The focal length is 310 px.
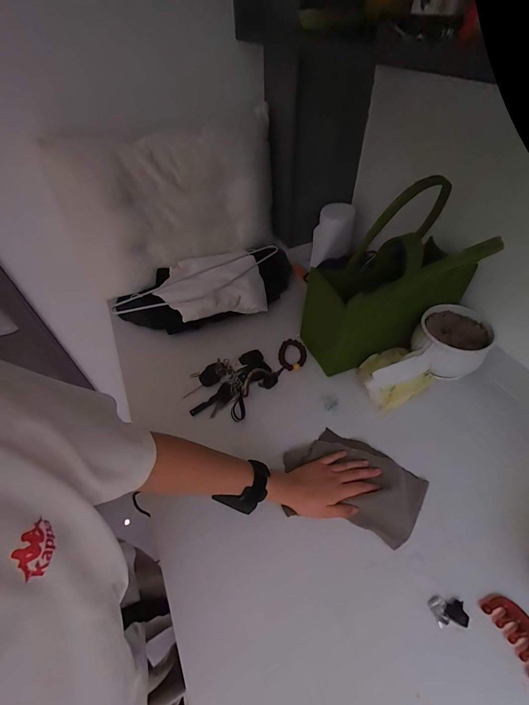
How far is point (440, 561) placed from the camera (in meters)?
0.445

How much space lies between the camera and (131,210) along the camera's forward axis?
657mm

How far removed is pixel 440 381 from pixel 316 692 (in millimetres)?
540

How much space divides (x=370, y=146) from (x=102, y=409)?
2.860ft

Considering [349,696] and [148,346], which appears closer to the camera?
[349,696]

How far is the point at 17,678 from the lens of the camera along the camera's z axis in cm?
19.1

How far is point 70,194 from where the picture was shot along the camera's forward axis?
604 mm

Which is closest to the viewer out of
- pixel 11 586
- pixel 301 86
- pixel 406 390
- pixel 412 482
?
pixel 11 586

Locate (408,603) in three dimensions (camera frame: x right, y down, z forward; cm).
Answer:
(19.5, 34.0, 42.3)

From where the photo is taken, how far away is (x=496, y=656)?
14.83 inches

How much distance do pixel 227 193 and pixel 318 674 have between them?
884 millimetres

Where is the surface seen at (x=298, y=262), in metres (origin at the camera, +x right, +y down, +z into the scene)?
(0.097, -0.258, 0.899)

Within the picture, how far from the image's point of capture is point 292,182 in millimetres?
832

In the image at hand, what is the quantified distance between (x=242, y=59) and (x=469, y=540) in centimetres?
103.5

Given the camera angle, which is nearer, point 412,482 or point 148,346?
point 412,482

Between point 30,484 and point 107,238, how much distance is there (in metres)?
0.653

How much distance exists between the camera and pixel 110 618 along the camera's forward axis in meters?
0.300

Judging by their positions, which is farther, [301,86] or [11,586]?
[301,86]

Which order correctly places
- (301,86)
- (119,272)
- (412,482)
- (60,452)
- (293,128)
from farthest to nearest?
(119,272)
(293,128)
(301,86)
(412,482)
(60,452)

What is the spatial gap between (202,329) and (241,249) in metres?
0.264

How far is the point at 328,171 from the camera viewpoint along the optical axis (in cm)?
83.1

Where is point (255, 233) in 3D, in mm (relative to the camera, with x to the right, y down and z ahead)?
(-25, -326, 859)

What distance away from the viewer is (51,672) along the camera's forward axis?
0.712 ft
